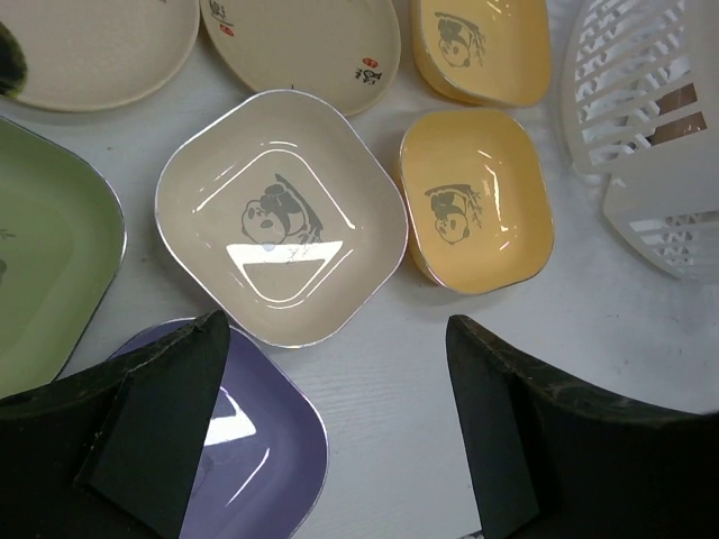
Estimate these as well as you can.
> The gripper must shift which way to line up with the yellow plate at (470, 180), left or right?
right
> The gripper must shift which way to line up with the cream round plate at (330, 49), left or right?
left
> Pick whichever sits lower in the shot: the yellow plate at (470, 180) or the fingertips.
the fingertips
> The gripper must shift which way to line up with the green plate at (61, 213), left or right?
left
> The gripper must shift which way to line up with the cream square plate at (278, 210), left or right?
left
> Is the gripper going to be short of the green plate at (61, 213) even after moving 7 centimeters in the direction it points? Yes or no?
yes
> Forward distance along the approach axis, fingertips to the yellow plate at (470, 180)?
22.3 centimeters
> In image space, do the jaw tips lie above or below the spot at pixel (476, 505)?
above
